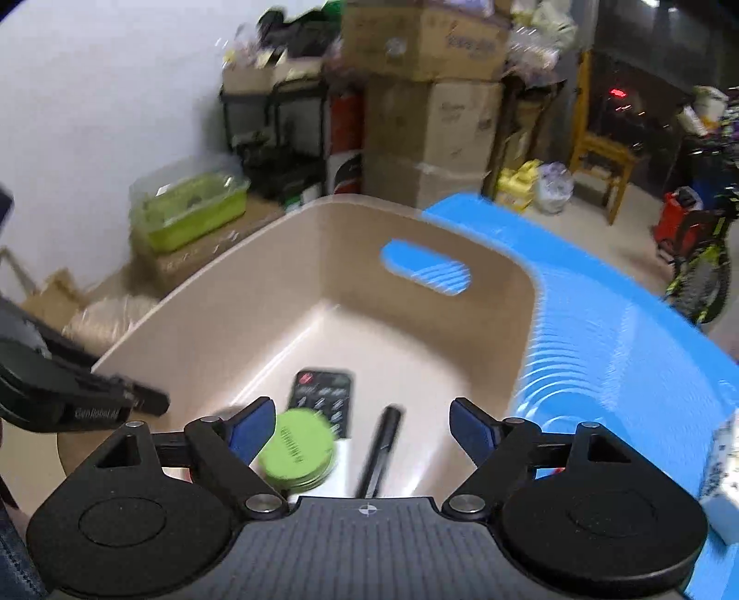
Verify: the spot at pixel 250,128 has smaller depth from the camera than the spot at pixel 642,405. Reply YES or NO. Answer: NO.
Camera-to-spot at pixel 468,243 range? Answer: 26.2 centimetres.
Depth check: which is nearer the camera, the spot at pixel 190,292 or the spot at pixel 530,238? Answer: The spot at pixel 190,292.
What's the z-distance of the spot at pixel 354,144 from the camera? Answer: 101.6 centimetres.
